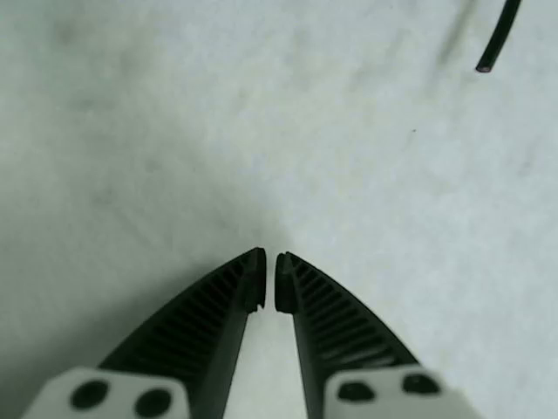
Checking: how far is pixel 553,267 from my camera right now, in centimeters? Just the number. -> 15.5
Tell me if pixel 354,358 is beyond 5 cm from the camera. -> yes
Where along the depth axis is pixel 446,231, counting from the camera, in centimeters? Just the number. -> 15.0
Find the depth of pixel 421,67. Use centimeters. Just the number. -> 15.3
